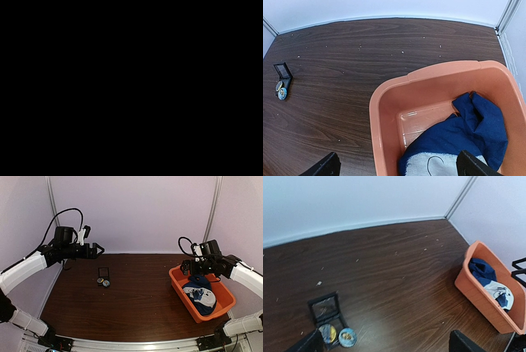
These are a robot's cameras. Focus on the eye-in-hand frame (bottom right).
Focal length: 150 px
### From the wrist camera view, is the black hinged box @ (324, 306) on the gripper's left side? (Y/N)
Y

### Estimate the left/right move needed to align the gripper with the bluish brooch @ (347, 336). In centimetres, please. Reply in plain English.
Looks like 8.8 cm to the left.

